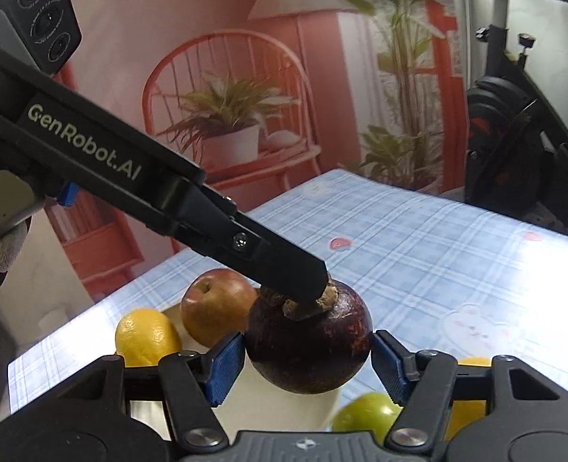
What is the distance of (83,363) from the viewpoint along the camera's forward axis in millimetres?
305

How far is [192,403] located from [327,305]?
0.223ft

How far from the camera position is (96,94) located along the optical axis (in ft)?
2.283

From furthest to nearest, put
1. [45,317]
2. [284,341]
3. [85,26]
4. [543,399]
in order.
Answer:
[45,317] → [85,26] → [284,341] → [543,399]

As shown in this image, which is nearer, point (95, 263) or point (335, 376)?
point (335, 376)

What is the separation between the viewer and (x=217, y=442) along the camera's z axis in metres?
0.054

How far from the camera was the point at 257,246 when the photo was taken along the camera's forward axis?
0.114 m

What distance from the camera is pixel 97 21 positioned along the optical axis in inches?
24.60

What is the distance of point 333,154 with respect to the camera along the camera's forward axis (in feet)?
3.028

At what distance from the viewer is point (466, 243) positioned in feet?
1.119

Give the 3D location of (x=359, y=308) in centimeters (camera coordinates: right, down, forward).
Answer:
(2.9, 2.9, 12.9)

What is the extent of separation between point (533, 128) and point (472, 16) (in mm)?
657

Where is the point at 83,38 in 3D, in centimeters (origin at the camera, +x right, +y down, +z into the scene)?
(-47.2, -45.3, 63.1)

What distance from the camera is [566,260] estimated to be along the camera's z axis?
272 millimetres

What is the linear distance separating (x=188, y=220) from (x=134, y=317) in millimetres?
206

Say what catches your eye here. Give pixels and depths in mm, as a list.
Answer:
- mangosteen (308,339): 120 mm
- red apple (214,310): 257 mm
- green fruit (367,410): 166 mm
- plate (271,410): 220 mm
- yellow citrus (146,339): 246 mm

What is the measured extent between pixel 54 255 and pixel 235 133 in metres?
0.808

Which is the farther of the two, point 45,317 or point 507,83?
point 45,317
